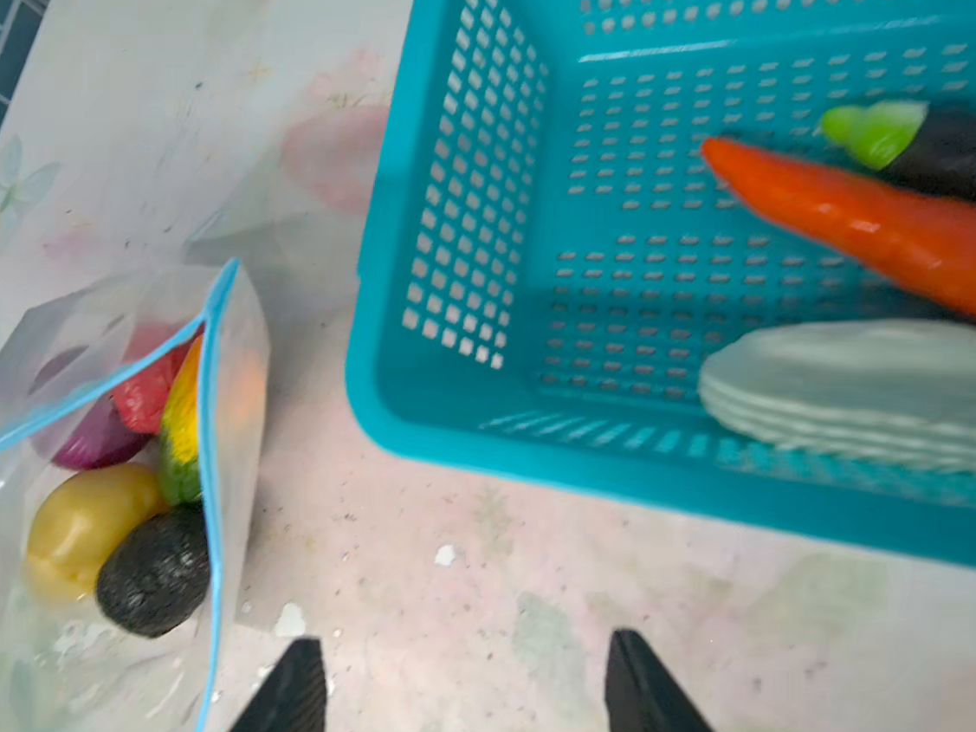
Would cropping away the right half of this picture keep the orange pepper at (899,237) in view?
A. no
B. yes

A

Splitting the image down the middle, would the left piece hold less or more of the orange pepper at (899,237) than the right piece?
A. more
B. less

B

